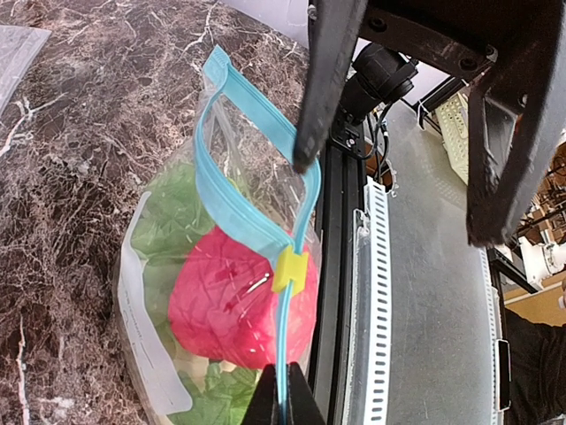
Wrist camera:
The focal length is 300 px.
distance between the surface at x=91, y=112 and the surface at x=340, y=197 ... 31.0cm.
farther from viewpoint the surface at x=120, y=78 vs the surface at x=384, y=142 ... The surface at x=384, y=142.
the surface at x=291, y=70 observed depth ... 46.1cm.
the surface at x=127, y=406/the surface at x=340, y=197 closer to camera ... The surface at x=127, y=406.
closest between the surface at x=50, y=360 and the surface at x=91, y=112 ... The surface at x=50, y=360.
